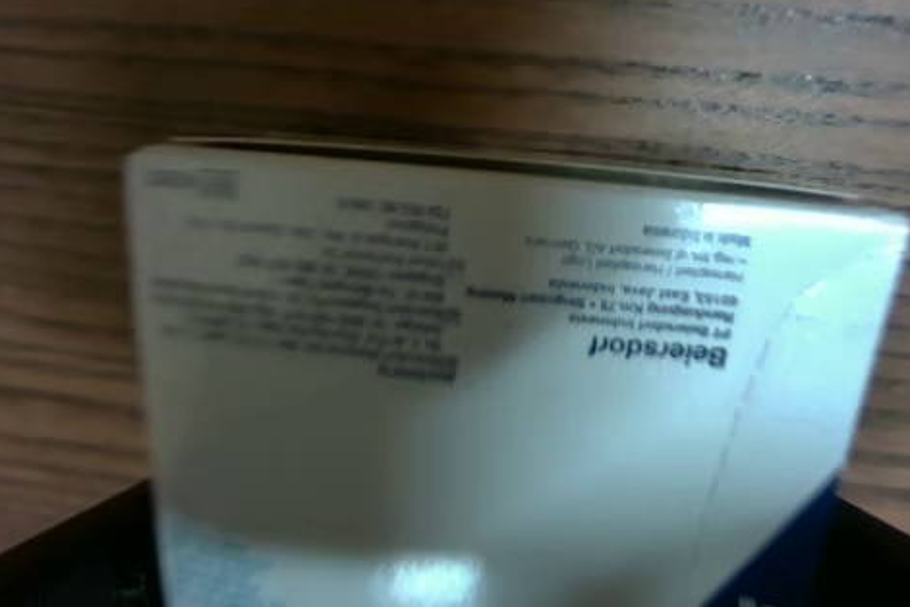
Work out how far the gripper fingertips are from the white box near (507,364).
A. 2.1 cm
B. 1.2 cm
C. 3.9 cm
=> C.
